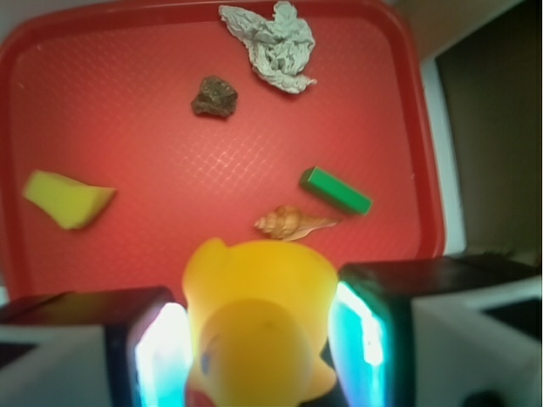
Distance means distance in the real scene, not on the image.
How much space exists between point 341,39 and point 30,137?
30.6cm

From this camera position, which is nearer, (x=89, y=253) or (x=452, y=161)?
(x=89, y=253)

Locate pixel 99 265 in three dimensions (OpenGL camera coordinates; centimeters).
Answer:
(-14.1, -5.2, -24.3)

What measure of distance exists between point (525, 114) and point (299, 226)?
21.8 cm

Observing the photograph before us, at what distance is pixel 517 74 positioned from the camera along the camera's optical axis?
211mm

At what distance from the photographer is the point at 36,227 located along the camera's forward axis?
235mm

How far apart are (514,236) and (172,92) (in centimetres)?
34.8

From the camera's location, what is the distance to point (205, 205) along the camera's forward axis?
255mm

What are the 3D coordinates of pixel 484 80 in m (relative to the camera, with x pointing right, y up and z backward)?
(0.216, 0.121, -0.244)

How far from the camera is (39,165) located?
0.234 m

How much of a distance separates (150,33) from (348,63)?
0.624 ft

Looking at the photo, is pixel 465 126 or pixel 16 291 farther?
pixel 465 126

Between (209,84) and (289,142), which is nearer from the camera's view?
(209,84)

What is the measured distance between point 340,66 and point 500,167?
18.2cm

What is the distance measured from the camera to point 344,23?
0.269 meters

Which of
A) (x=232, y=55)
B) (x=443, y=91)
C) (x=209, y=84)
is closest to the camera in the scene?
(x=209, y=84)

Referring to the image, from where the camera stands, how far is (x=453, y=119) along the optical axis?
289 mm

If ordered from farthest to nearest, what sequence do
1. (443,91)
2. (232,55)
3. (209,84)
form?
(443,91) > (232,55) > (209,84)

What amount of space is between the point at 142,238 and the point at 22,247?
10.8 cm

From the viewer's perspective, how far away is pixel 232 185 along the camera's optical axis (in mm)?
258

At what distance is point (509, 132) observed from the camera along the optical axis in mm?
233

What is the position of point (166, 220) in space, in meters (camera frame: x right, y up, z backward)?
(-0.082, -0.012, -0.251)

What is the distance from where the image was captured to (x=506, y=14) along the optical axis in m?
0.202
